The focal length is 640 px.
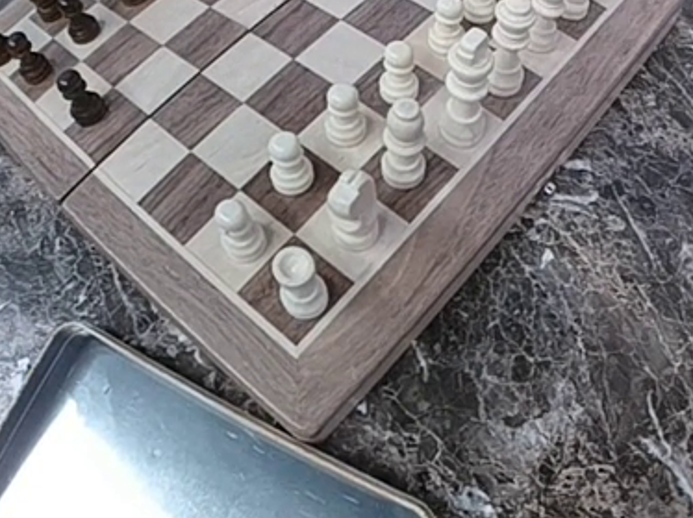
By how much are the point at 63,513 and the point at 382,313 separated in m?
0.15

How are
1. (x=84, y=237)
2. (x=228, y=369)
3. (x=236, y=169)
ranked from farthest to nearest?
1. (x=84, y=237)
2. (x=236, y=169)
3. (x=228, y=369)

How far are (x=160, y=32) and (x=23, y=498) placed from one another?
0.716ft

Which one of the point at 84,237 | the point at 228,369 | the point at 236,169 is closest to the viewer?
the point at 228,369

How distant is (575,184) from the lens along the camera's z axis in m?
0.26

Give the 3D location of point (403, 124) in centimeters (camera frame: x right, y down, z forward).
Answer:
(1.9, -4.4, 20.7)

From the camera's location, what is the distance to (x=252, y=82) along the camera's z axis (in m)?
0.27

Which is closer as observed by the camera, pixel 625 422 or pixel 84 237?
pixel 625 422

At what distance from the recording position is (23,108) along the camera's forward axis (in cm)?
27.2

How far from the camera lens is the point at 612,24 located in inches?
10.57

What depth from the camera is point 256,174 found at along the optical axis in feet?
0.81

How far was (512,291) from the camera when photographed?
247mm

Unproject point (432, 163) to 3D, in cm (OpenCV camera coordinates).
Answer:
(3.3, -3.7, 24.3)

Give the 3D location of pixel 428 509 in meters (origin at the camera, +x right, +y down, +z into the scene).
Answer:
(0.030, 0.091, 0.216)

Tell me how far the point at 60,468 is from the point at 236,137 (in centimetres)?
15.3

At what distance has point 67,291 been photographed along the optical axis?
0.855ft

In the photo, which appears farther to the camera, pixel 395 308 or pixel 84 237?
pixel 84 237

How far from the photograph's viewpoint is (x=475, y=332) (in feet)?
0.79

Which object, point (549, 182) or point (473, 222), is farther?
point (549, 182)

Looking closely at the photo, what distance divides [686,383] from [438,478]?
107 millimetres

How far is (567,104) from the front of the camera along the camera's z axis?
25.1cm

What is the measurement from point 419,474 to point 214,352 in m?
0.09

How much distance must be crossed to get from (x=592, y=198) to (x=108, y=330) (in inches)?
8.40
